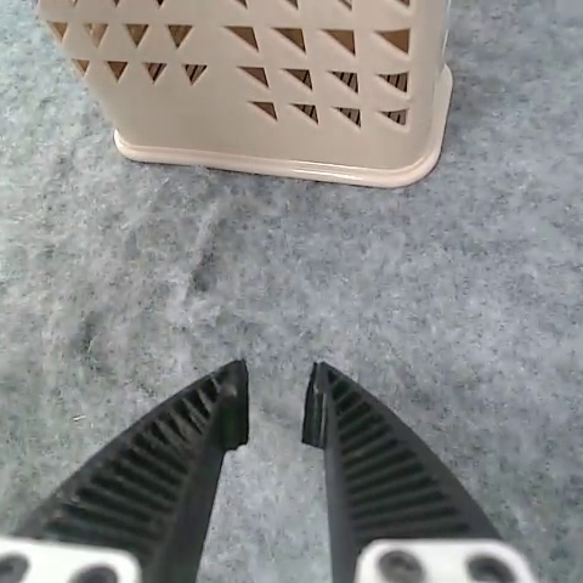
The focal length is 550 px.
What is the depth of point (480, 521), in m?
0.086
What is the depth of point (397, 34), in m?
0.161
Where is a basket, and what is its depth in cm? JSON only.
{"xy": [287, 109], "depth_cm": 19.5}
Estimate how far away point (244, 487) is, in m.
0.169
